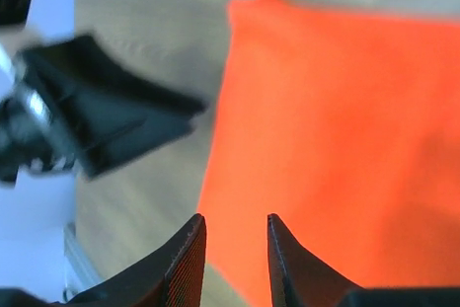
Could you estimate how far the orange cloth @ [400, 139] is from the camera? [centimetres]

19.9

Estimate the left/right move needed to align the gripper with the orange cloth. [centimetres] Positive means left.

-8.4

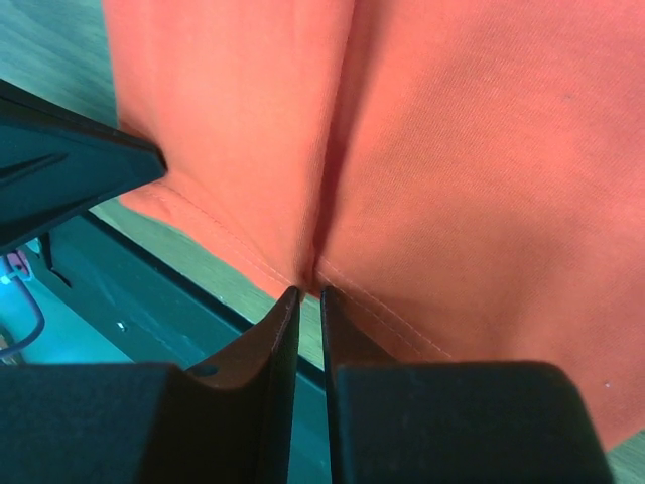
Could you estimate how far the orange cloth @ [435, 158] is from the camera? [centimetres]

10.4

Estimate the left/right move needed to align the gripper with the orange cloth. [centimetres] Count left as positive.

-3.5

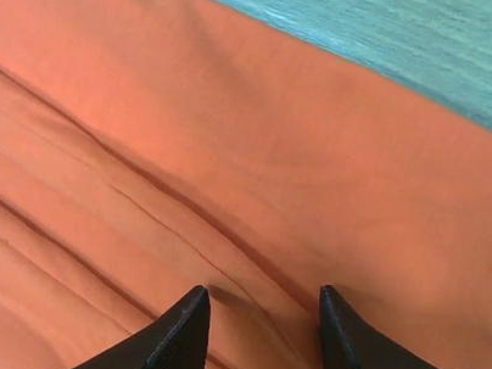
Could you estimate how far the orange cloth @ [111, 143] is from the camera? [centimetres]

15.8

Estimate the left/right move needed to align the gripper with the orange cloth. [centimetres] Positive means left.

+5.0

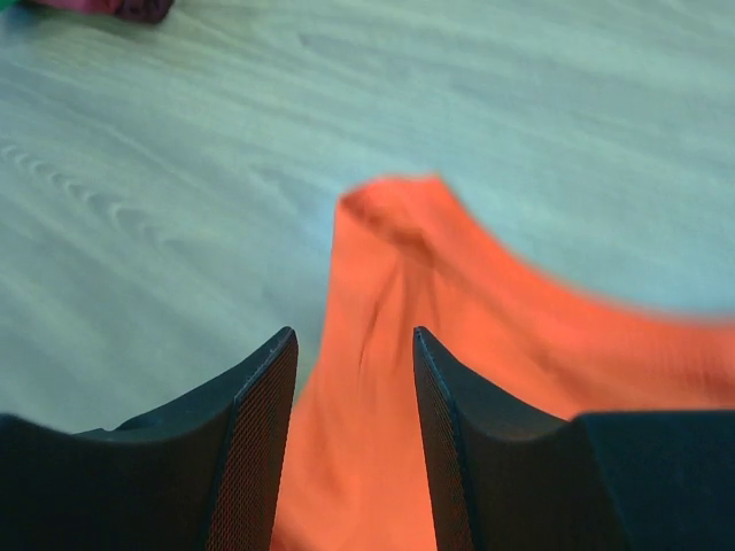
Could you estimate how far the orange cloth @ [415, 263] is from the camera? [centimetres]

25.3

Estimate the left/right move needed to align the gripper with the orange cloth. [centimetres] Use signs: + is left.

-3.2

